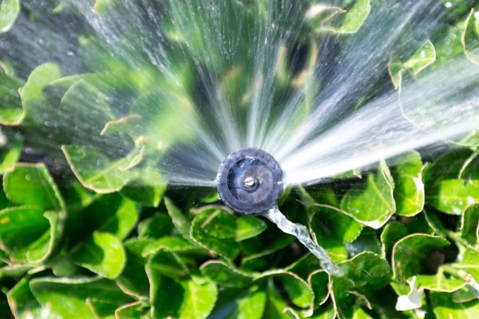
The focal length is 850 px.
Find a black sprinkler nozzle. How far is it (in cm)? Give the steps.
Location: (250, 181)
Edge pixels: (224, 160), (276, 202)
Span in the image = √((276 − 224)² + (202 − 160)²) = 67 px
True span ≈ 2.9 cm
Distance from the camera = focal length × true span / span in the image = 850 × 2.9 / 67 = 36.8 cm
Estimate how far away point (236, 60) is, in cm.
40.6
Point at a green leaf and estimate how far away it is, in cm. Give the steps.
Location: (75, 294)
Edge pixels: (33, 293), (131, 300)
Span in the image = √((131 − 33)² + (300 − 293)²) = 98 px
True span ≈ 4.4 cm
Distance from the camera = focal length × true span / span in the image = 850 × 4.4 / 98 = 38.2 cm
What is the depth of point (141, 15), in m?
0.415
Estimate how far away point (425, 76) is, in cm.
39.8
